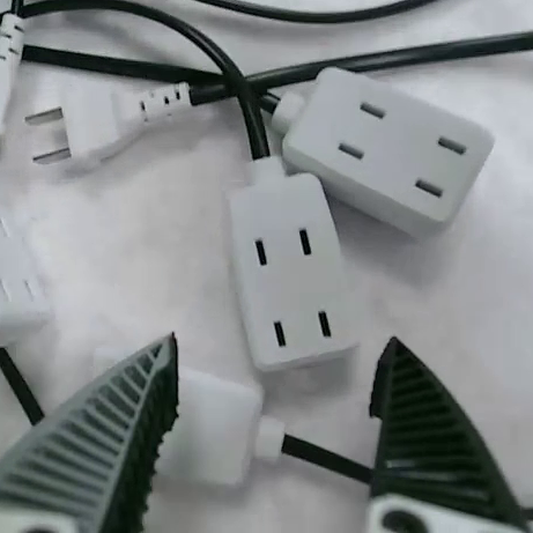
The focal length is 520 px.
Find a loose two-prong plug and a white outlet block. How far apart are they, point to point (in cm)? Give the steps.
Loose two-prong plug: pixel (86, 130), depth: about 14.4 cm
White outlet block: pixel (288, 268), depth: about 13.7 cm
Gap in the image plane: about 6.6 cm
Depth gap = 14.4 - 13.7 = 0.7 cm
Total distance = sqrt(gap in the image plane^2 + depth gap^2) = sqrt(6.6^2 + 0.7^2) = 6.6 cm
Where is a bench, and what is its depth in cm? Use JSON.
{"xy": [485, 326], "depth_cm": 13.7}
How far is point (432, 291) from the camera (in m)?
0.139
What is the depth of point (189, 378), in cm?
14.3
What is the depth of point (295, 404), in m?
0.143
